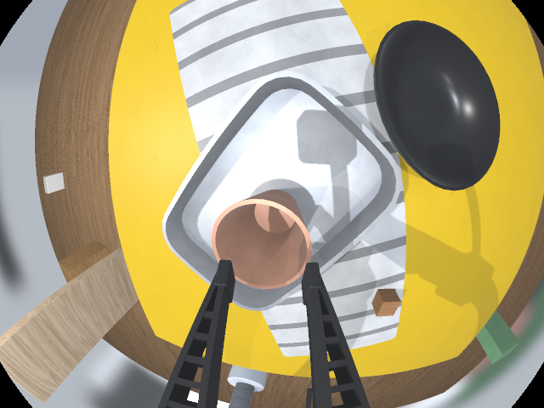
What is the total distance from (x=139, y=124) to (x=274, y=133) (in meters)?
0.181

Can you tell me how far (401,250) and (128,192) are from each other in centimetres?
37.1

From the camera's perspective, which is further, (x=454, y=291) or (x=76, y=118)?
(x=76, y=118)

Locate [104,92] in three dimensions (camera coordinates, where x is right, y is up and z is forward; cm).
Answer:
(-141.6, 94.3, 102.0)

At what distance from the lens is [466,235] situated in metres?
0.169

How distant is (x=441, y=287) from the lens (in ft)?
0.642

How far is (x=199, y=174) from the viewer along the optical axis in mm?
181

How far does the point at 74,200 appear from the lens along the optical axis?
1430mm

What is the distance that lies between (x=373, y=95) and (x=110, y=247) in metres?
2.240

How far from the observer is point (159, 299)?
0.288 meters

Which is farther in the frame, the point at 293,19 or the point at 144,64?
the point at 144,64

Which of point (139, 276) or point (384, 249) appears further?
point (139, 276)

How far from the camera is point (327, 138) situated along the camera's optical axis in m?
0.171

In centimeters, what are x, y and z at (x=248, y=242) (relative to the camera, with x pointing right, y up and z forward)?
(-2.1, -3.5, 17.3)

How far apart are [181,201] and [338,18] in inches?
10.25

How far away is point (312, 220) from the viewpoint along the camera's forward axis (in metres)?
0.196

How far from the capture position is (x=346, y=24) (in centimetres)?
13.2
